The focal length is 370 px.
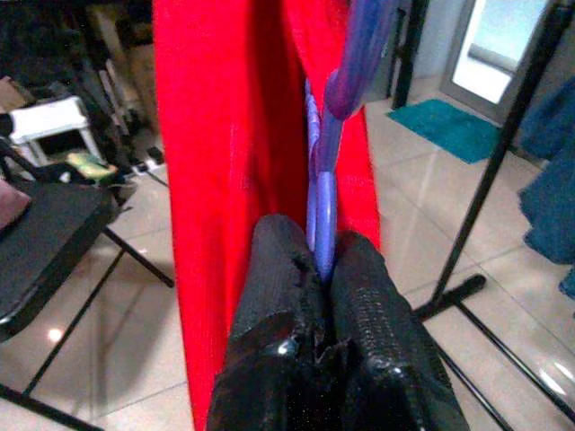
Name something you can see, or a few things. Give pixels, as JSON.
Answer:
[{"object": "purple hanger", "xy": [329, 179]}]

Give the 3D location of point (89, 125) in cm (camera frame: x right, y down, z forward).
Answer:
(-67.3, -29.2, 121.2)

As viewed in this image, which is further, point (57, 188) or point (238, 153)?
point (57, 188)

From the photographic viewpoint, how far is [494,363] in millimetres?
831

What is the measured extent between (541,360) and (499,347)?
0.306 feet

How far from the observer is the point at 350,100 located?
0.217 ft

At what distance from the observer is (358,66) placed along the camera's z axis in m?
0.06

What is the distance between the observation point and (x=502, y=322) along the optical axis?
0.91 meters

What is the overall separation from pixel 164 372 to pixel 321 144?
93.3 centimetres

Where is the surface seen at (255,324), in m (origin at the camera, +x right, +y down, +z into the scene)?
(-0.006, 0.019, 0.061)

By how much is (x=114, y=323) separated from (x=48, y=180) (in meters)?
0.43

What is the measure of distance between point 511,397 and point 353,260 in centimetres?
93.3

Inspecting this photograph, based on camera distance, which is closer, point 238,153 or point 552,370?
point 238,153

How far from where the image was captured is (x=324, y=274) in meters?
0.08

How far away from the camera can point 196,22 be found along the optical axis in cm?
12.1

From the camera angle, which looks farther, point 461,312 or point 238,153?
point 461,312

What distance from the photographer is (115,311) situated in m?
0.98

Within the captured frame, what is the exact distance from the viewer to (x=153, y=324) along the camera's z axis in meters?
0.94
